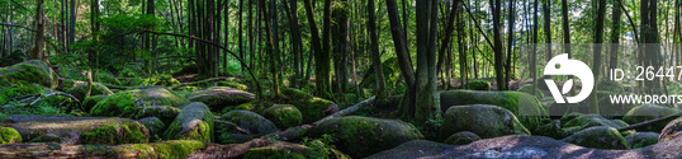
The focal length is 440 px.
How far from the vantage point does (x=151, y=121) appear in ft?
20.8

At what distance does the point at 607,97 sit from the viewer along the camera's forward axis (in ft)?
52.1

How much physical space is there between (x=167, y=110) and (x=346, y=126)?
9.78 ft

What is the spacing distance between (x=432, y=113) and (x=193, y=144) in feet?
16.1

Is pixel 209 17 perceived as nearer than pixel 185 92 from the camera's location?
No

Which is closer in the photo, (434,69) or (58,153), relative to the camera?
(58,153)

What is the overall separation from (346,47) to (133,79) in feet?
23.3

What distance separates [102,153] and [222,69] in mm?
16384

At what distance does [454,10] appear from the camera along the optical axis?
8372 mm

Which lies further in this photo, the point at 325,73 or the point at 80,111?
the point at 325,73

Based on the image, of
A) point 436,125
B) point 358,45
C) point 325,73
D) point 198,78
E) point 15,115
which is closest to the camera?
point 15,115

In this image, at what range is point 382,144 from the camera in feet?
21.2

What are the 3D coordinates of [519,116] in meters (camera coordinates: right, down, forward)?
(3.80, 0.79, 9.59)

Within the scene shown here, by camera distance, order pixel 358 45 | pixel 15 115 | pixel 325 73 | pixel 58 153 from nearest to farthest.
pixel 58 153 → pixel 15 115 → pixel 325 73 → pixel 358 45

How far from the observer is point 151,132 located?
6.13 metres

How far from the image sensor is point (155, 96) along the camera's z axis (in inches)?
326

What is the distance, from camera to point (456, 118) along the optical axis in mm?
7352

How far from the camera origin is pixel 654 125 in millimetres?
7977

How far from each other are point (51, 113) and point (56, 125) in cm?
200

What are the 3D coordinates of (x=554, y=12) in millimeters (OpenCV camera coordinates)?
(11308, -3562, 23973)

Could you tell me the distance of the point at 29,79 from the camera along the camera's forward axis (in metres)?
9.38

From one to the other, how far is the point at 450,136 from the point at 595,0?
14.0 meters

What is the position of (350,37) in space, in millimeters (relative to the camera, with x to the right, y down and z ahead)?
(274, -1262, 13289)
